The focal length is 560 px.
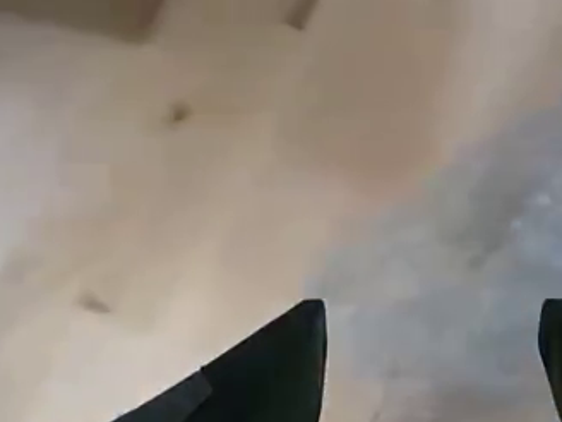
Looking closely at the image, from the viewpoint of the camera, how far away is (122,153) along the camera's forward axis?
0.902 feet

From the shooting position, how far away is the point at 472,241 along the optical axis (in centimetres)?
22.4

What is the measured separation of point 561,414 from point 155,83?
0.774ft

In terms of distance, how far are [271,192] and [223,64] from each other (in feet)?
0.217

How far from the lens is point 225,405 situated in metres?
0.066

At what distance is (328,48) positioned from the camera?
26.0cm

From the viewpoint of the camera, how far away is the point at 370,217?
0.242m

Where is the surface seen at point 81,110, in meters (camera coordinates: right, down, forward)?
(-0.091, -0.047, 0.284)

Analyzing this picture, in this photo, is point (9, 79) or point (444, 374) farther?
point (9, 79)

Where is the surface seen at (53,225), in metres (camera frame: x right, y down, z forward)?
(-0.101, 0.007, 0.277)

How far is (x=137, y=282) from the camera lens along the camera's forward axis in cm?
26.3

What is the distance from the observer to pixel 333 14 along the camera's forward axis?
263mm

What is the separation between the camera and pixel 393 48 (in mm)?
253

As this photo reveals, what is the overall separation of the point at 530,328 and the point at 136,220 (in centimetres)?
17.9

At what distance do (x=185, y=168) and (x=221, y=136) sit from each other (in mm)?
22

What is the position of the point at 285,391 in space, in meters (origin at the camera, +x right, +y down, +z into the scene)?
(0.001, 0.025, 0.078)

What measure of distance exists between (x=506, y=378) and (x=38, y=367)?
203mm

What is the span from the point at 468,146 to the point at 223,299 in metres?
0.128

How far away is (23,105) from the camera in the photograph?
291mm
